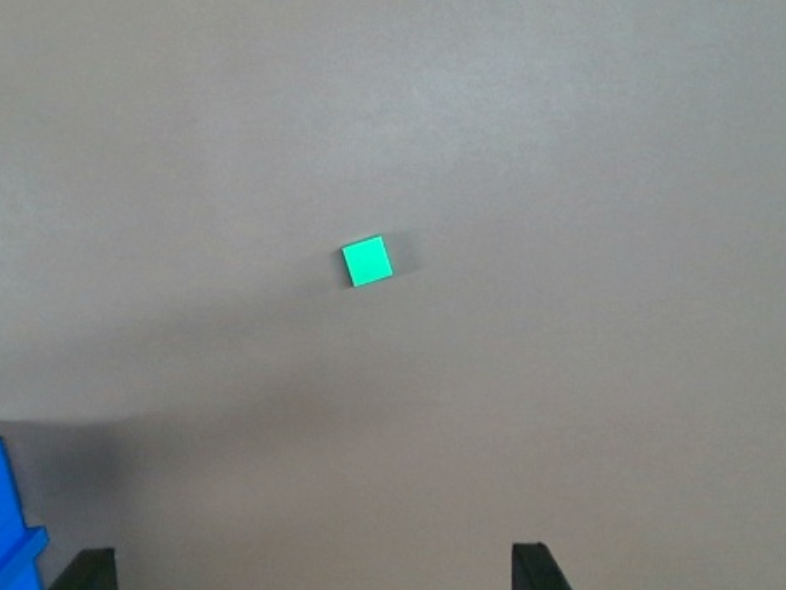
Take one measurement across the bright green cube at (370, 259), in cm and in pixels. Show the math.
True span ≈ 3.7 cm
Edge pixels: (347, 268), (388, 254)
Span in pixels = √((388 − 347)² + (268 − 254)²) = 43 px
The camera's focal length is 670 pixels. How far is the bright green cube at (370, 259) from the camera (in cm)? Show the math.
Distance = focal length × true span ÷ span in pixels = 670 × 3.7 ÷ 43 = 57.7 cm
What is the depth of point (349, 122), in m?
0.58
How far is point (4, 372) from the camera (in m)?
0.63
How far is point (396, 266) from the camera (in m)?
0.61
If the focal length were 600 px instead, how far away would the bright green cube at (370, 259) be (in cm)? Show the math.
Distance = focal length × true span ÷ span in pixels = 600 × 3.7 ÷ 43 = 51.6 cm
